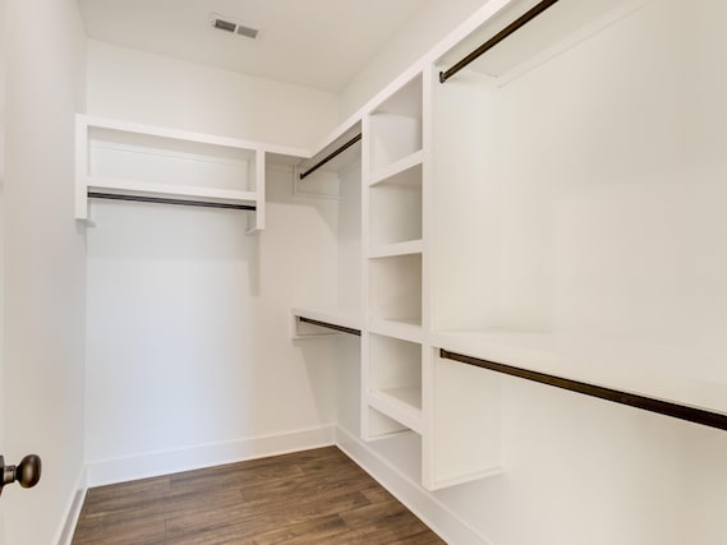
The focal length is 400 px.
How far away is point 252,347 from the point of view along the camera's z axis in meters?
2.73

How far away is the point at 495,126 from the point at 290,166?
1.57 m

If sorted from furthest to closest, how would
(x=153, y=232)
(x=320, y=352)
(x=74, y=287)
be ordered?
1. (x=320, y=352)
2. (x=153, y=232)
3. (x=74, y=287)

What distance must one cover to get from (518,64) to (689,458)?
1.37 m

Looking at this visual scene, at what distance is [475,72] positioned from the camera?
1.54 metres

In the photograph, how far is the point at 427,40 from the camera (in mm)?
2095

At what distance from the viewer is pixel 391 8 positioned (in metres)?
2.12

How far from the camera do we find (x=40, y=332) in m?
1.41

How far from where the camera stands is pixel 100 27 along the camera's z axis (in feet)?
7.17

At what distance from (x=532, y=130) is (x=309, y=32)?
1.48 m

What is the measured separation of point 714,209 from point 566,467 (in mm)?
926

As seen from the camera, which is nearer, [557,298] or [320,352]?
[557,298]

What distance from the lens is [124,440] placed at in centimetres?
237

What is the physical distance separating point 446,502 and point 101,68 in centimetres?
307

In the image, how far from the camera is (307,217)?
114 inches

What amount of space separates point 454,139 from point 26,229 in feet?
4.98

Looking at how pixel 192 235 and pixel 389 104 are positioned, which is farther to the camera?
pixel 192 235

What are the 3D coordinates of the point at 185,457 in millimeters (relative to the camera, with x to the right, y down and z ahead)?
(-1144, 1189, 2511)

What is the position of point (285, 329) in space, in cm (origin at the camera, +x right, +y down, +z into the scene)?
(-56, 41, 284)

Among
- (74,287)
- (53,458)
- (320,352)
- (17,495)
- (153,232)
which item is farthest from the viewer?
(320,352)

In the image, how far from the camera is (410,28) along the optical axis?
2.22 meters

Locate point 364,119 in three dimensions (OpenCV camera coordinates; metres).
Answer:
(0.00, -0.72, 1.86)

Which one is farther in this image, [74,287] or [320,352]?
[320,352]
